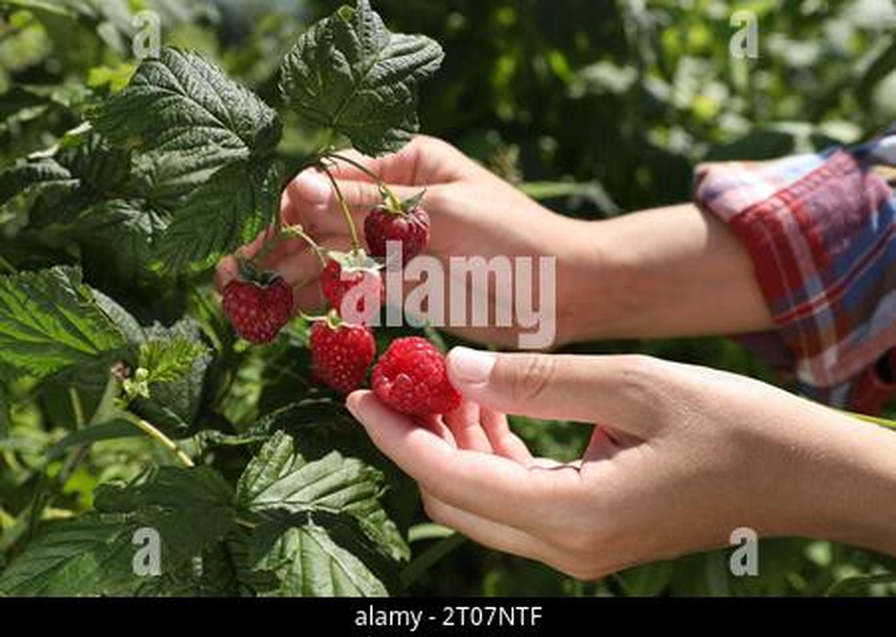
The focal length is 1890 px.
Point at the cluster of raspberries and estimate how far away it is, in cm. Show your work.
Position in the image: (357, 339)
Edges: (239, 277), (458, 395)
Size in the image = √((458 - 239)² + (395 - 277)²) = 249 px
Physical size ≈ 7.1 cm
Depth = focal length · physical size / size in the image = 1890 · 7.1 / 249 = 53.9 cm
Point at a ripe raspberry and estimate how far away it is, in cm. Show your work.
Position in the image: (415, 379)
Edges: (383, 355), (454, 409)
Size in the image = √((454 - 383)² + (409 - 355)²) = 89 px
Physical size ≈ 2.6 cm
Depth = focal length · physical size / size in the image = 1890 · 2.6 / 89 = 55.2 cm
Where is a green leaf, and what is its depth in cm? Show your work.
Position in the image: (188, 112)
Edges: (90, 110), (279, 124)
Size in the image = √((279 - 90)² + (124 - 110)²) = 190 px
Physical size ≈ 5.2 cm
Depth = focal length · physical size / size in the image = 1890 · 5.2 / 190 = 51.7 cm
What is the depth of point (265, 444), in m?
0.530
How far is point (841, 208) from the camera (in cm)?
70.6
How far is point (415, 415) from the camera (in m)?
0.552
